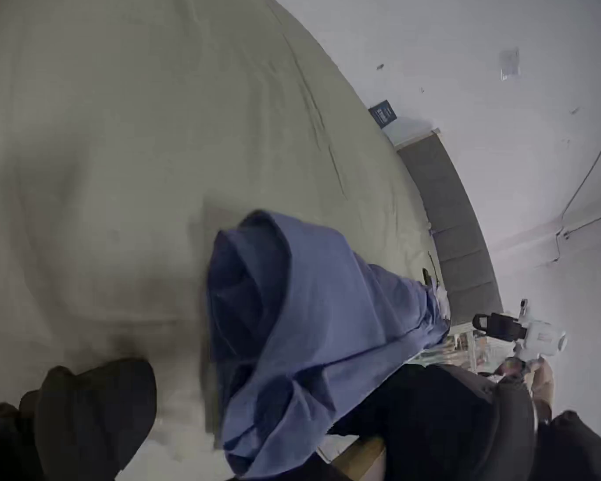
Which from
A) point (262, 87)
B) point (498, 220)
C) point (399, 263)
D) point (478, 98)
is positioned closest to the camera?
point (262, 87)

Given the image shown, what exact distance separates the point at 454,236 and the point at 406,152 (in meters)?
0.630

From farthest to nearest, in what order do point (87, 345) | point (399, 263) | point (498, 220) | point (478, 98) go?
point (498, 220) > point (478, 98) > point (399, 263) > point (87, 345)

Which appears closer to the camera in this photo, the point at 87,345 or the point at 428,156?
the point at 87,345

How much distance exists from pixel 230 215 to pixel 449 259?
1.281 metres

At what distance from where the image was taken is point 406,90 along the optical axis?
1156 mm

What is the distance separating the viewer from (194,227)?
0.125m

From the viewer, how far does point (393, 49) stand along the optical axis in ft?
3.041

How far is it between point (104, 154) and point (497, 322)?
0.633 meters

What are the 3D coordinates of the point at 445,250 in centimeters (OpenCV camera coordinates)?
(75.5, 4.5, 116.0)

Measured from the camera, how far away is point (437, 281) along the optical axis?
1.050 m

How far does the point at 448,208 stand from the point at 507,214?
8.458 feet

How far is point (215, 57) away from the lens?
184 millimetres

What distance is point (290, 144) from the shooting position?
0.248 m

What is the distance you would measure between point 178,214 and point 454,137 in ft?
6.421

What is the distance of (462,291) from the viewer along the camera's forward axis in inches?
41.60

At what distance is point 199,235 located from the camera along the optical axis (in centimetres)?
12.5

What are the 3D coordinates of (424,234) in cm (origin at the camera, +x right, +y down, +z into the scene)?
(57.4, -3.3, 106.1)

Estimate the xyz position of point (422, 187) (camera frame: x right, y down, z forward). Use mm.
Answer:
(711, -313, 1323)

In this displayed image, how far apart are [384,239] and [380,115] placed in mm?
1204

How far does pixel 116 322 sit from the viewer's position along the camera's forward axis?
77 millimetres

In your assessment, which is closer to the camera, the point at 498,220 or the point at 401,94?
the point at 401,94
